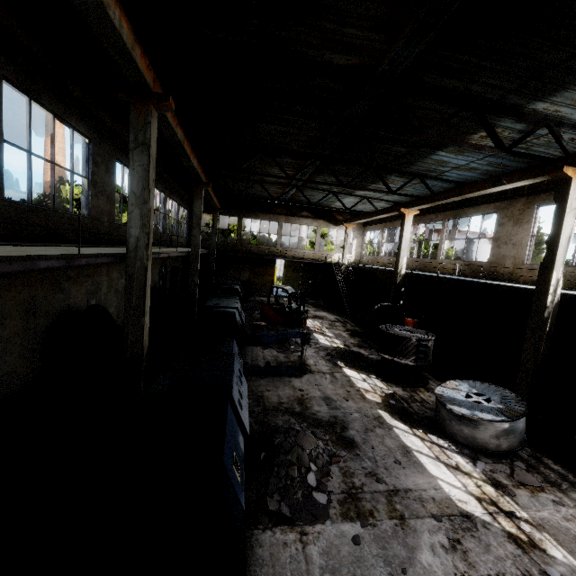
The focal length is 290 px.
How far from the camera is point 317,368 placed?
11.5 m

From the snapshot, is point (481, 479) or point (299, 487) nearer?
point (299, 487)

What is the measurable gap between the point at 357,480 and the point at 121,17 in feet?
31.3

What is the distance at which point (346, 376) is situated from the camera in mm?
11000

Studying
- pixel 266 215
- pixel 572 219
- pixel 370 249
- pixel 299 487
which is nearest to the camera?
pixel 299 487

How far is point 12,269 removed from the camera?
12.3 ft

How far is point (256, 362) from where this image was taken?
37.9ft

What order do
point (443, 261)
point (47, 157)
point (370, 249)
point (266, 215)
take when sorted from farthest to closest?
point (47, 157)
point (370, 249)
point (266, 215)
point (443, 261)

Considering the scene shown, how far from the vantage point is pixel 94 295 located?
10.8m

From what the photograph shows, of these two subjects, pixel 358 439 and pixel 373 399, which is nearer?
pixel 358 439

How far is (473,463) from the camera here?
6707 mm

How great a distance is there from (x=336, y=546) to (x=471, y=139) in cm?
1375

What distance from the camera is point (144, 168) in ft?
22.4

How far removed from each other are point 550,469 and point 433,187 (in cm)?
1614

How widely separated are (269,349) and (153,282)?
963 centimetres

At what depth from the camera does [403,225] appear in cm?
1767

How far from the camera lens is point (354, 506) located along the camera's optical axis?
523 centimetres

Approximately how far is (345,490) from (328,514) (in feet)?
2.25

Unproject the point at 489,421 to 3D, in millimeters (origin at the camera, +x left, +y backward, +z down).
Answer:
(-4818, -6898, 3201)

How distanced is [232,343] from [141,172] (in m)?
4.89

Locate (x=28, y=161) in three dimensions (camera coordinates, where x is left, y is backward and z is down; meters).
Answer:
(6.49, -7.20, -3.16)

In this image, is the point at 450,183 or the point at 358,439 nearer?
the point at 358,439

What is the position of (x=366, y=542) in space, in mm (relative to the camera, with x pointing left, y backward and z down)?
(-1254, -4586, 4049)
